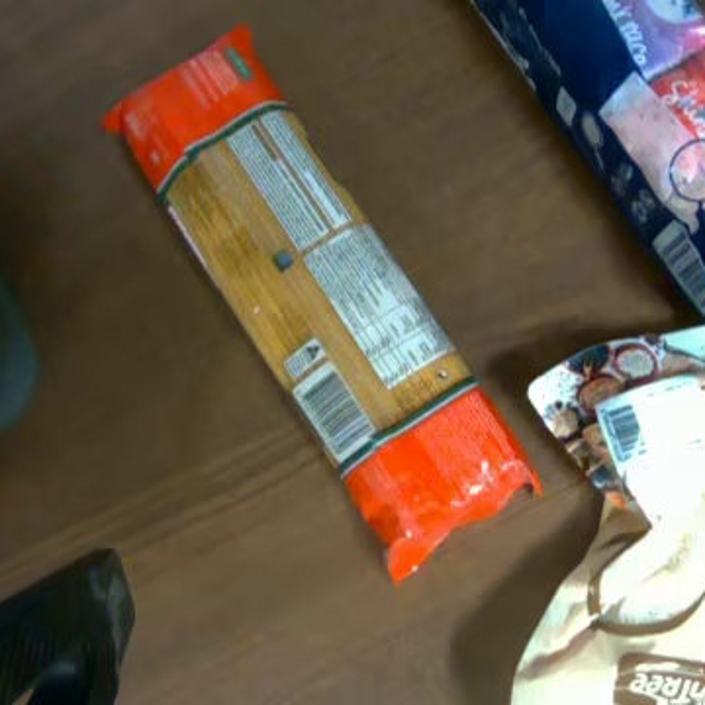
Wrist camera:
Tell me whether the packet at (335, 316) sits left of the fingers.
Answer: Yes
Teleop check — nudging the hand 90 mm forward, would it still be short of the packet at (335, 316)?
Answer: Yes
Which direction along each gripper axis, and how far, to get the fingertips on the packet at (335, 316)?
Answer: Left: 56 mm / down: 44 mm / forward: 222 mm
